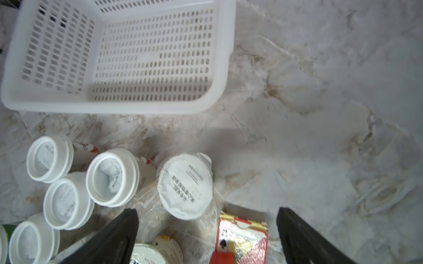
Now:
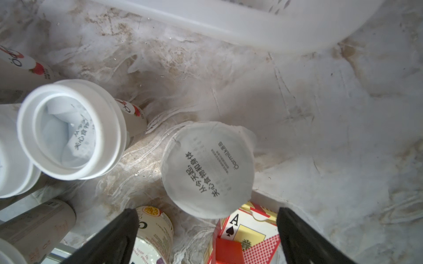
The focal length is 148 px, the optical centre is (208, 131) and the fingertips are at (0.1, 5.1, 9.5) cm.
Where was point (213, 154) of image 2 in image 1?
[187, 173]
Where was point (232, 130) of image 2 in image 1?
[194, 155]
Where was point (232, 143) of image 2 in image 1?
[195, 163]
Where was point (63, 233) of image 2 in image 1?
out of view
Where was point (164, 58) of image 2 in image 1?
[163, 125]
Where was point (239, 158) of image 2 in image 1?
[202, 172]
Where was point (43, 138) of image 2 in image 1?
[96, 185]
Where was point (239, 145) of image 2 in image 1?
[200, 164]
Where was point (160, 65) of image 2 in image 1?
[161, 130]
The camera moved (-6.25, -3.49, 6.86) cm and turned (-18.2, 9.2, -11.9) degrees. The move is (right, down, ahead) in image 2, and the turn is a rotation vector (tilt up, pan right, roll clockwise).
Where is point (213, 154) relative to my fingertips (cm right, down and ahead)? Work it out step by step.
Match in image 1: (187, 173)
Lens distortion: small
With the camera's turn undone = (187, 173) rotated by (18.2, -9.2, 11.9) degrees = (160, 118)
Parallax in x = 160 - 213 = -53 px
Pixels from centre = 160 - 208 = -48 px
Depth = (focal length × move right - pixels from centre × move ahead) / parallax = (148 × (-6.25) - (-48) × 6.86) / (-53) = (-925 - (-329.28)) / (-53) = -595.72 / (-53) = 11.2 cm
Right of the camera = (x - centre x) × depth / focal length = (213 - 208) × 11.2 / 148 = 0.4 cm
Down from the camera = (y - centre y) × depth / focal length = (154 - 131) × 11.2 / 148 = 1.7 cm
From the fingertips = (right, down, depth) - fingertips = (0.4, 1.7, 11.2) - (0.1, 5.1, 9.5) = (0.3, -3.4, 1.7) cm
Would closing now pinch that exact spot? no
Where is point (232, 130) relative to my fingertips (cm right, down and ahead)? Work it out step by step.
Match in image 1: (194, 155)
Lens distortion: small
With the camera's turn undone = (194, 155) rotated by (18.2, -9.2, 11.9) degrees = (169, 102)
Parallax in x = 169 - 232 = -63 px
Pixels from centre = 169 - 208 = -39 px
Depth = (focal length × move right - pixels from centre × move ahead) / parallax = (148 × (-6.25) - (-39) × 6.86) / (-63) = (-925 - (-267.54)) / (-63) = -657.46 / (-63) = 10.4 cm
Right of the camera = (x - centre x) × depth / focal length = (232 - 208) × 10.4 / 148 = 1.7 cm
Down from the camera = (y - centre y) × depth / focal length = (130 - 131) × 10.4 / 148 = -0.1 cm
From the fingertips = (right, down, depth) - fingertips = (1.7, -0.1, 10.4) - (0.1, 5.1, 9.5) = (1.6, -5.2, 0.9) cm
Would closing now pinch that exact spot? no
